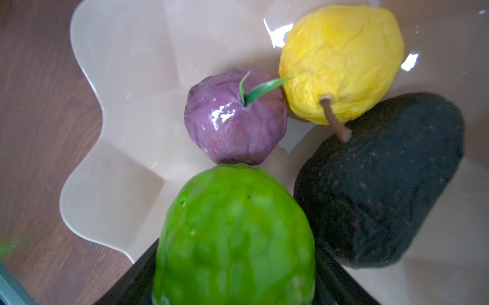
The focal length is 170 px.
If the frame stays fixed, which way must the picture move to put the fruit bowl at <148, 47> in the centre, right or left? right
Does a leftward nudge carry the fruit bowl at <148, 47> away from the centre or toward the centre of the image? away from the centre
